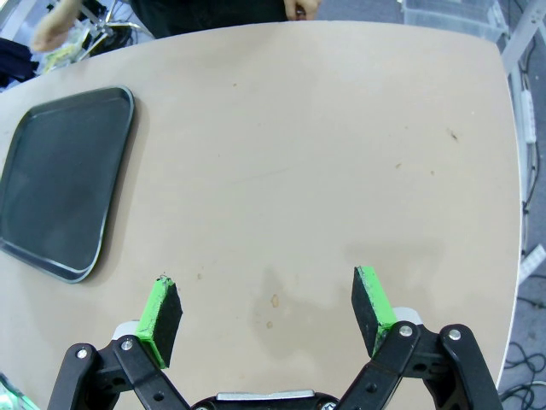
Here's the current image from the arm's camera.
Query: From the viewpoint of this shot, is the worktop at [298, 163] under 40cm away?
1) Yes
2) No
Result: 1) Yes
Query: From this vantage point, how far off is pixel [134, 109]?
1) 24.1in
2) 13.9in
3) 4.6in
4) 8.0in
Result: 2) 13.9in
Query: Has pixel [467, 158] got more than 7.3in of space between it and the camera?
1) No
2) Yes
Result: 2) Yes
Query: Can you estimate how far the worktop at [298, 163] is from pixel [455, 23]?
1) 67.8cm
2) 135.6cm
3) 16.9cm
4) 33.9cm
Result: 2) 135.6cm
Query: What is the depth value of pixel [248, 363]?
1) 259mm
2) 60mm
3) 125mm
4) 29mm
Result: 1) 259mm
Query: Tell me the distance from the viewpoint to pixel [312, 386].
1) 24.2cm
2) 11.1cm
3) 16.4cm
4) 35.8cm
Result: 1) 24.2cm
